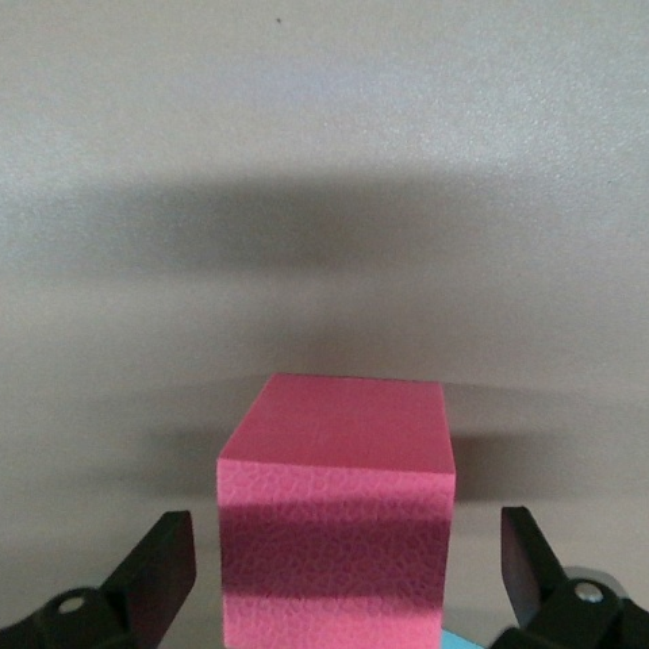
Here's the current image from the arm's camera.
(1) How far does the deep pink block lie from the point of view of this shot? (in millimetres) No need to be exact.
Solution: 127
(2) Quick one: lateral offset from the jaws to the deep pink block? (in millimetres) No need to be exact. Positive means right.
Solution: -1
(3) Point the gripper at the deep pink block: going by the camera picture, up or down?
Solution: up
